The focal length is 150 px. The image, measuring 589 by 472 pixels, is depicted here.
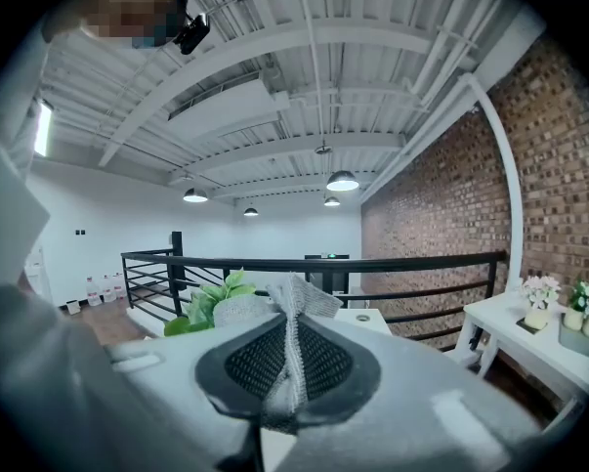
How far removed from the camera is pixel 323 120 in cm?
197.8

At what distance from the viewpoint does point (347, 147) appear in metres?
2.256

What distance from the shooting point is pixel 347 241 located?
5.571m

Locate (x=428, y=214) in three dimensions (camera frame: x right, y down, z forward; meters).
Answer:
(1.938, -0.320, 1.692)

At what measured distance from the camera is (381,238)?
3.531 meters

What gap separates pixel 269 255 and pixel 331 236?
2687 millimetres

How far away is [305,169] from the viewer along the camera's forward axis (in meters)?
3.896

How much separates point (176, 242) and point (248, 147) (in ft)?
7.736

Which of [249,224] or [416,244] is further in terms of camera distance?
[249,224]

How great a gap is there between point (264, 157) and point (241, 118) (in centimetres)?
113.6

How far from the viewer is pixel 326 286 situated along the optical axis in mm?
853

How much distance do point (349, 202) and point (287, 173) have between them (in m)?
2.733

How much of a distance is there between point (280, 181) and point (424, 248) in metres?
4.031

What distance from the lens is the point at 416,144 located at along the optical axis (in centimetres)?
167.2

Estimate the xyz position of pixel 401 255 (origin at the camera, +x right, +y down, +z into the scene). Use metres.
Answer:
(2.098, 0.375, 2.491)

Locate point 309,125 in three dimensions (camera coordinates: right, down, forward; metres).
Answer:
(0.239, -1.816, 2.094)

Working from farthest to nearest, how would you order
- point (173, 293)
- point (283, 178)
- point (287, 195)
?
1. point (287, 195)
2. point (283, 178)
3. point (173, 293)

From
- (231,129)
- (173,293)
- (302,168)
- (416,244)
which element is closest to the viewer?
(173,293)

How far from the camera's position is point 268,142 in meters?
2.500

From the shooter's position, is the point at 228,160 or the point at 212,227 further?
the point at 212,227

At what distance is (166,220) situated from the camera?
311.7 cm

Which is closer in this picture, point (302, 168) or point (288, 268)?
point (288, 268)

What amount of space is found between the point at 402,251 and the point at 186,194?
14.387 feet
